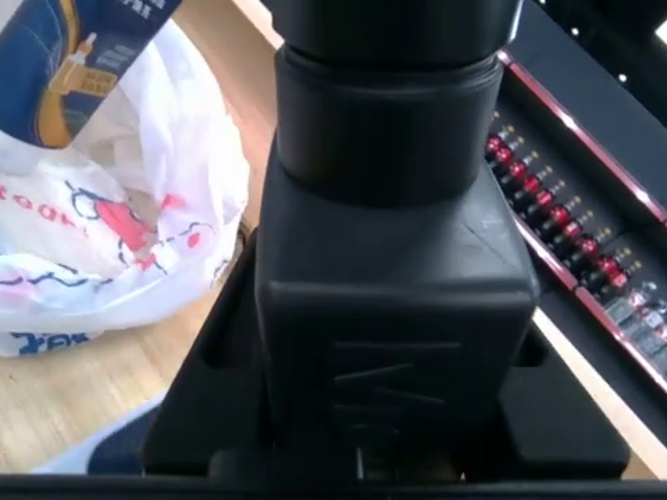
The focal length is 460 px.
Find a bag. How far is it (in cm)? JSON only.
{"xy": [53, 286], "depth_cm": 16.7}
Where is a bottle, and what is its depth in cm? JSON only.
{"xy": [634, 300], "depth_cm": 155.2}
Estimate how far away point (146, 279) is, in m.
0.214
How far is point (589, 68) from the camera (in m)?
1.689
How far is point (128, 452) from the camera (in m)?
0.124
